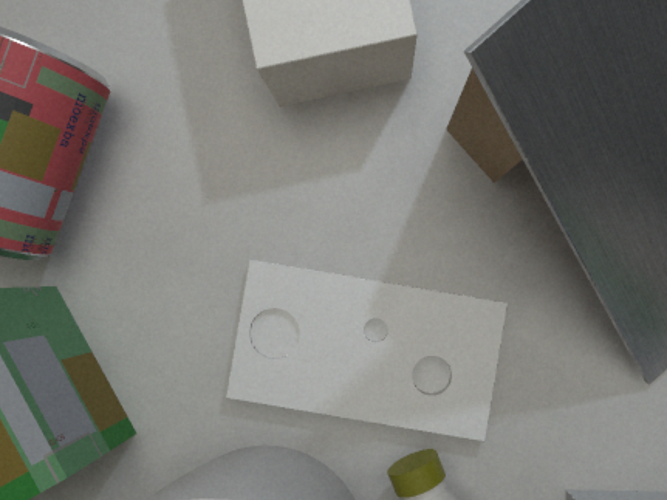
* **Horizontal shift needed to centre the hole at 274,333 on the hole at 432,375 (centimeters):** 9.7 cm
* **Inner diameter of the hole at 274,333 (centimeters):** 3.0 cm
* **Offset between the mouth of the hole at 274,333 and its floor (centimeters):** 0.4 cm
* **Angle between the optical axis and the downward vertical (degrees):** 6°
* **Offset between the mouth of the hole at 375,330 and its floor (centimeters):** 0.5 cm
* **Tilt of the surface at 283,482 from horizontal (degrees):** 86°
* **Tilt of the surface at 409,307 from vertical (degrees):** 90°
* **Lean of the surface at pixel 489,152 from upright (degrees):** 0°
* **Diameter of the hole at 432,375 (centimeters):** 2.4 cm
